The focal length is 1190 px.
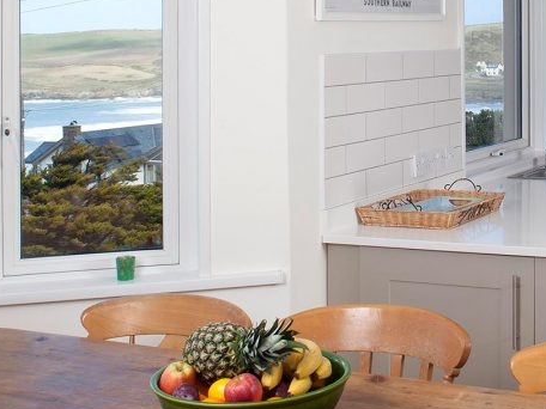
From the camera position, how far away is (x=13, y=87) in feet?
12.2

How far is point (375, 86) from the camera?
13.7ft

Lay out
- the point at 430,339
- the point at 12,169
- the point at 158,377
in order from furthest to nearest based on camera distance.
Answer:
the point at 12,169 > the point at 430,339 > the point at 158,377

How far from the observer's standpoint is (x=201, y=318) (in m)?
3.08

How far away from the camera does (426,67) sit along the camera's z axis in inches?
178

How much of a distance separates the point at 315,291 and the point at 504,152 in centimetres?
199

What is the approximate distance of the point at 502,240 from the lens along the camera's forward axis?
3631 mm

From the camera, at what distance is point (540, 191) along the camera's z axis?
4.76 m

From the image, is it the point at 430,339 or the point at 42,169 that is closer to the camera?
the point at 430,339

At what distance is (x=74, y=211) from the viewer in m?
3.83

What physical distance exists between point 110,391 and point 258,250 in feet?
4.02

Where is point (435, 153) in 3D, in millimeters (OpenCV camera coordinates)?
(638, -200, 4644)

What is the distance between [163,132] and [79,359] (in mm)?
1160

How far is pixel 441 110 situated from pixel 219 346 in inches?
108

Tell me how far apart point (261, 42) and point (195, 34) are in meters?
0.22

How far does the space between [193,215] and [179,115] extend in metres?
0.32

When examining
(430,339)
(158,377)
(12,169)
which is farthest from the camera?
(12,169)

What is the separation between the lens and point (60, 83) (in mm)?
3777

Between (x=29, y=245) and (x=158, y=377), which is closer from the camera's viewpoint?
(x=158, y=377)

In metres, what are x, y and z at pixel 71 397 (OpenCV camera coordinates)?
(-0.41, 0.40, 2.55)

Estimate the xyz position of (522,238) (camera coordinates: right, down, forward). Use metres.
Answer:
(0.78, 0.11, 3.64)

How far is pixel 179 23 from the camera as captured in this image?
379 cm
